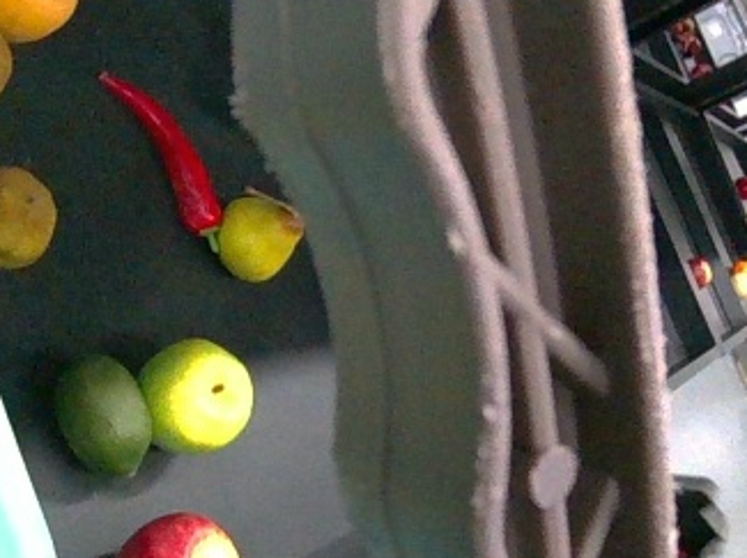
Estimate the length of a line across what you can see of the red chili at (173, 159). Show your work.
Real size ≈ 13.9 cm
Opposite edges: (127, 81), (215, 229)
Apparent size = sqrt((215 - 127)^2 + (229 - 81)^2) = 172 px
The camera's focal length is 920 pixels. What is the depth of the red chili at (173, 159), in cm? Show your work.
Distance from the camera = focal length * real size / apparent size = 920 * 13.9 / 172 = 74.3 cm
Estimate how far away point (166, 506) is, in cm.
62.7
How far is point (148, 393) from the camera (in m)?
0.607
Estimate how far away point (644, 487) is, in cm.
6.6
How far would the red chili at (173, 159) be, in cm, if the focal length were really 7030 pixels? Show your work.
Distance from the camera = focal length * real size / apparent size = 7030 * 13.9 / 172 = 568.1 cm
